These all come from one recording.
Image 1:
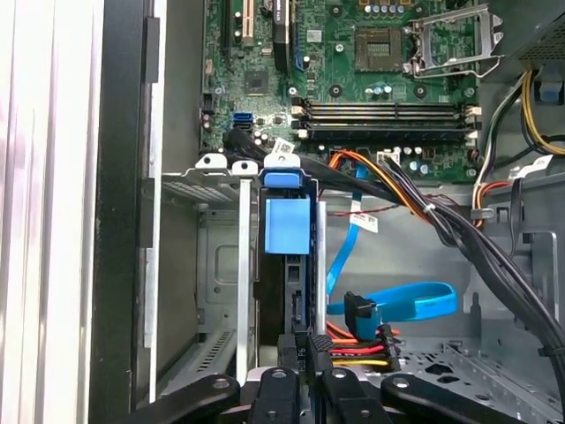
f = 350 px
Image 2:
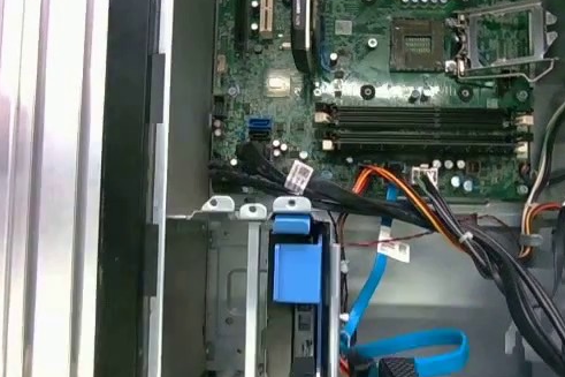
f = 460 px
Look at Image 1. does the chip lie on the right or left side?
right
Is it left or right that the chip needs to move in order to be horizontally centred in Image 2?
left
